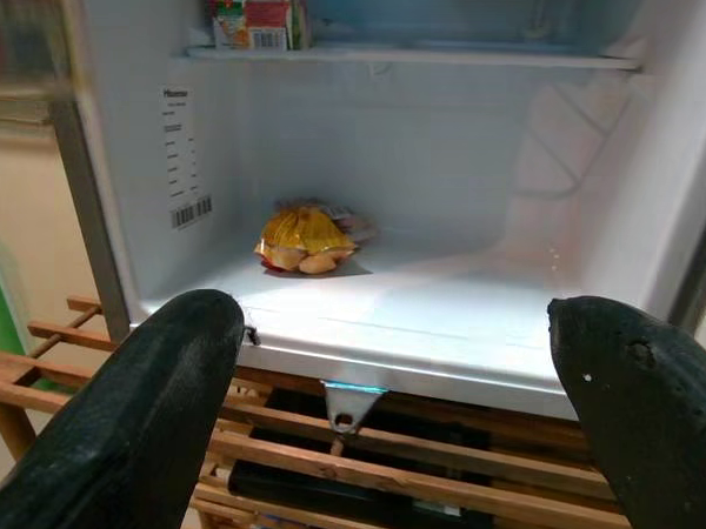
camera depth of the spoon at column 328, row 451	spoon not visible
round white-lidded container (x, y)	round white-lidded container not found
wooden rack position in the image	column 333, row 460
